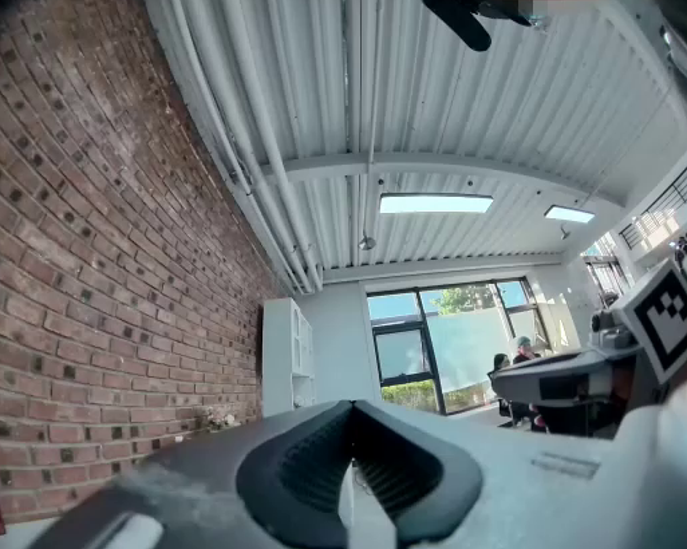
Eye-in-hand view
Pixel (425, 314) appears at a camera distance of 10.6 feet.
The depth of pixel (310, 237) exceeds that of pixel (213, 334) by 5.0 feet.
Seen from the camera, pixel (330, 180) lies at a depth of 6.3 feet.
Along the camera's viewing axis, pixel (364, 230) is 8.2 feet out.
